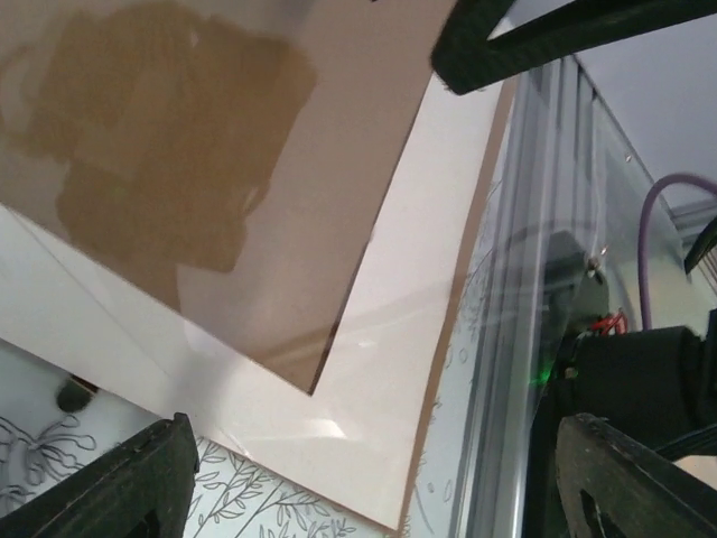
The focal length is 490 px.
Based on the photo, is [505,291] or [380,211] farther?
[505,291]

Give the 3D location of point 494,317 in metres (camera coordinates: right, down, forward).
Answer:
(0.069, 0.025, 0.243)

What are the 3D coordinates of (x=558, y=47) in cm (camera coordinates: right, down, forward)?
(5.3, -5.8, 12.6)

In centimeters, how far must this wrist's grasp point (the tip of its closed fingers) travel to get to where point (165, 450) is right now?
3.8

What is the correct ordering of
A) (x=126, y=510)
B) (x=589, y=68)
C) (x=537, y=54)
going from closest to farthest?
(x=126, y=510) < (x=537, y=54) < (x=589, y=68)

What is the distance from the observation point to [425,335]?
0.200 metres

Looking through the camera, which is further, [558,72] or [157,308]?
[558,72]

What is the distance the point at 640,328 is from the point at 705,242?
8.80 inches

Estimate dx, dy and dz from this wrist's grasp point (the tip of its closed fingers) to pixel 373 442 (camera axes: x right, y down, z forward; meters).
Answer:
(0.002, 0.026, 0.073)

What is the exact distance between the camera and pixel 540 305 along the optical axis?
0.907 ft

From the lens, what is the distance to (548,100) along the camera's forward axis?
0.361 metres

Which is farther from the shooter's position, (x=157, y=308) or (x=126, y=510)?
(x=157, y=308)

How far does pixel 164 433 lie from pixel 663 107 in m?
0.519

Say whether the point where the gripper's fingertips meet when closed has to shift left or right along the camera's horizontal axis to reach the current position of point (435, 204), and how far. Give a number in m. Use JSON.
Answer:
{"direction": "right", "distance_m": 0.033}

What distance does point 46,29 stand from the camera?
0.124m

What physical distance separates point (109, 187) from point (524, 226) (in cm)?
23.0

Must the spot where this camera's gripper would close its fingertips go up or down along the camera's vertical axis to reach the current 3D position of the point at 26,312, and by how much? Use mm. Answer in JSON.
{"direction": "up", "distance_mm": 25}

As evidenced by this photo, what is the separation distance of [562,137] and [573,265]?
0.108m

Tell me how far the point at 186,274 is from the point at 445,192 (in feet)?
0.457

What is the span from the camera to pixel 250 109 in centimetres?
16.5

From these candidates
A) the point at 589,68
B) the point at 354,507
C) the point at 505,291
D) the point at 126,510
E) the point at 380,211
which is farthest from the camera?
the point at 589,68

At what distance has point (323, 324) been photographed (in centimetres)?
16.6

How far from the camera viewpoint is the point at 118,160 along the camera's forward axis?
12.9 cm

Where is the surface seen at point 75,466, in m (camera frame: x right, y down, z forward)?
(-0.065, 0.045, 0.111)

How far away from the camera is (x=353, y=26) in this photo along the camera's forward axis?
215 mm

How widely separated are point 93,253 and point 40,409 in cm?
3.7

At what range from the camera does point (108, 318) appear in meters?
0.118
